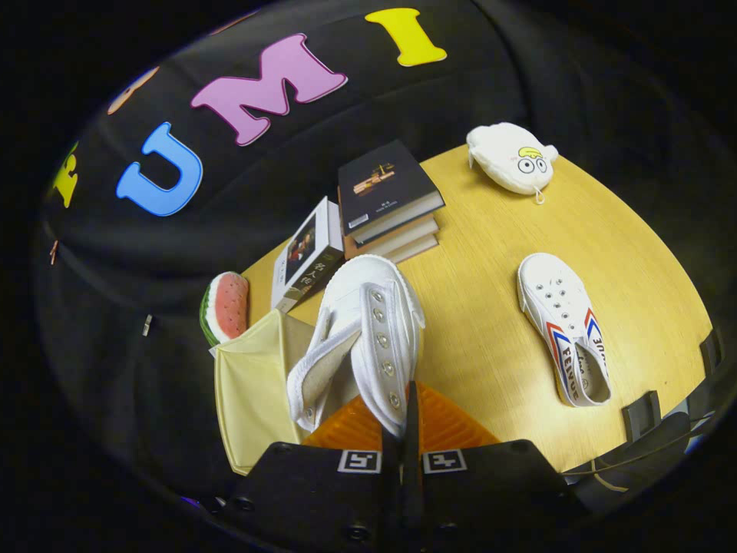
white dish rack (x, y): Not visible.
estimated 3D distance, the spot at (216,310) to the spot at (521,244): 72.8 centimetres.
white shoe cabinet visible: 0.
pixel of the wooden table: (488,307)
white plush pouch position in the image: (511,157)
